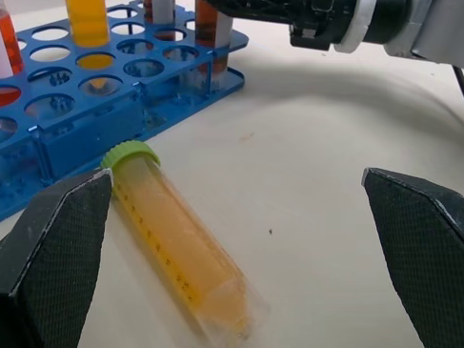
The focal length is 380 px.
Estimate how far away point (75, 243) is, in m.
0.077
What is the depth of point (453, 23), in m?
0.247
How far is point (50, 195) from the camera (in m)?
0.077
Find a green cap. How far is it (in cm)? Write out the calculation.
Position in the image: (128, 152)
Edge pixels: (104, 156), (153, 151)
Size in the image = √((153 - 104)² + (156 - 151)²) = 49 px
Real size ≈ 2.8 cm
Depth = focal length · real size / size in the image = 380 · 2.8 / 49 = 21.7 cm
